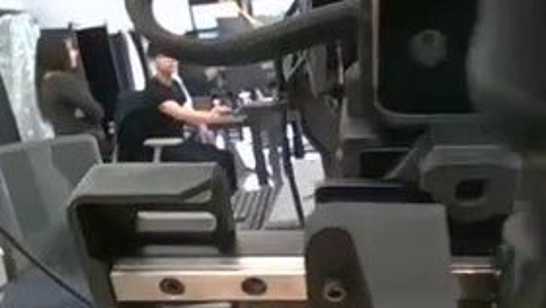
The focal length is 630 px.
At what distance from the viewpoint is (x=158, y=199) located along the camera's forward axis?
0.149m

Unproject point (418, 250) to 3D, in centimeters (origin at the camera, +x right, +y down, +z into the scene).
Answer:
(2.9, 1.9, 12.4)

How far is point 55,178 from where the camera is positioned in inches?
110.23

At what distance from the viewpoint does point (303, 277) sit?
0.153m

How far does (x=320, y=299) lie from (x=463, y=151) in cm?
4.8

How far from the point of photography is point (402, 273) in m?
0.122

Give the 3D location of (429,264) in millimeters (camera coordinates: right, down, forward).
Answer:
(31, 22, 122)

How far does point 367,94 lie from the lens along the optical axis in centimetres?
15.9

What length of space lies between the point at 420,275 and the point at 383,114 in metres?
0.051

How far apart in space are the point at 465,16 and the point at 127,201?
8.7 cm

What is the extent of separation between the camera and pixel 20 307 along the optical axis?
252.0 cm

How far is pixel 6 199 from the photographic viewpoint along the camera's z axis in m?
2.736

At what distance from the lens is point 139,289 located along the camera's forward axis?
0.162 meters

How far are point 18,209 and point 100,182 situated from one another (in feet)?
9.121

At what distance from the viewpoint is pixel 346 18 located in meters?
0.164

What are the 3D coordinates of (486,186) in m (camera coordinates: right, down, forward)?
(0.050, 0.007, 0.142)
